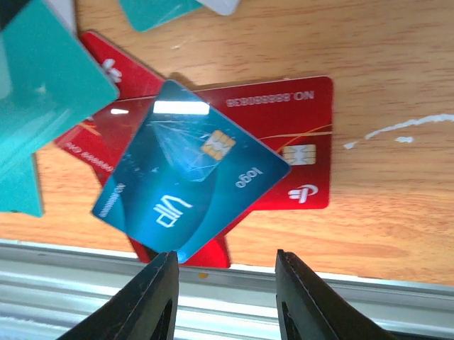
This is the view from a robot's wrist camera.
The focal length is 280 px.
Query: With the camera looking straight north, which compass direction, east or west, leads from the teal credit card at x=54, y=85 toward the blue card at x=191, y=170?
Result: east
Query: If this image were projected onto a thin screen and watched from in front of the screen, would the blue card at x=191, y=170 appear to the left or right of the teal credit card at x=54, y=85?
Result: right
